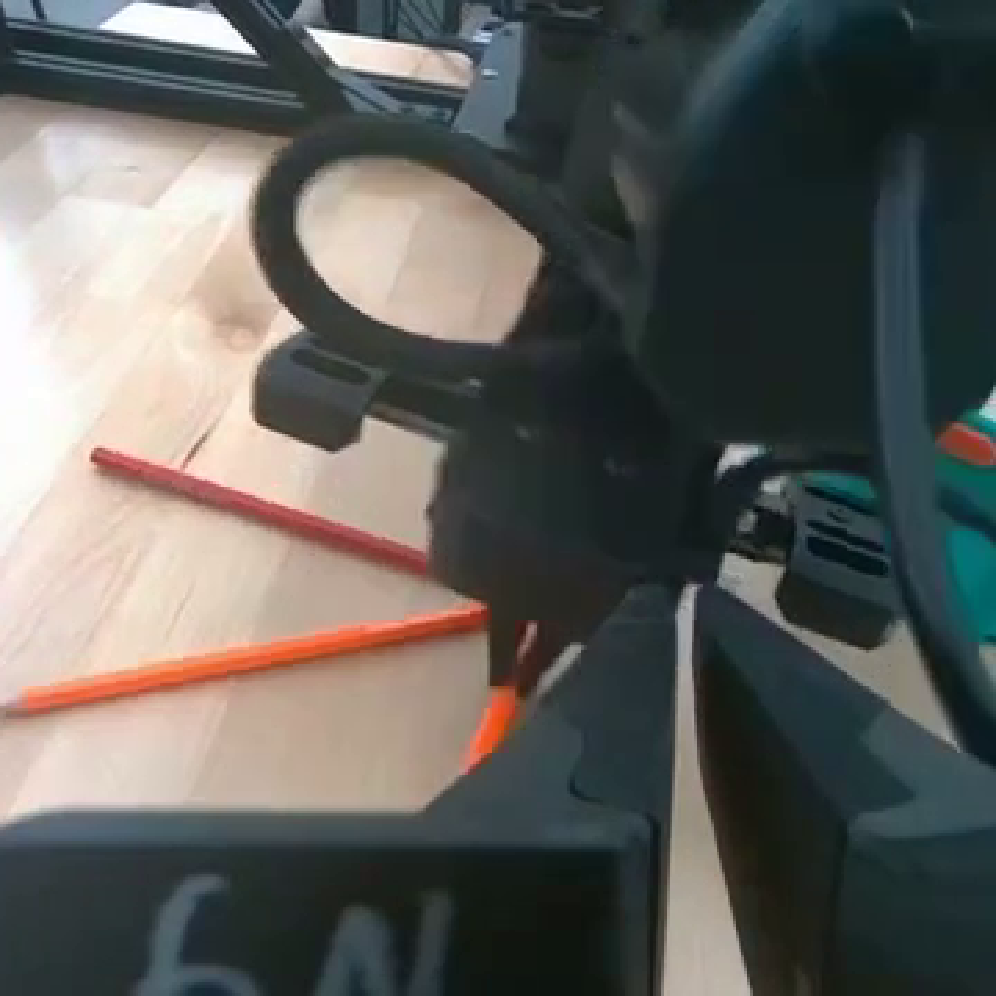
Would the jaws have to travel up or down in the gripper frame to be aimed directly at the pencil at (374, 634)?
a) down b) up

a

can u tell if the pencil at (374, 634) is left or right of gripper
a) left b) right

a

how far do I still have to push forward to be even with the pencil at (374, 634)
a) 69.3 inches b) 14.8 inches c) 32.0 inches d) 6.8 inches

d

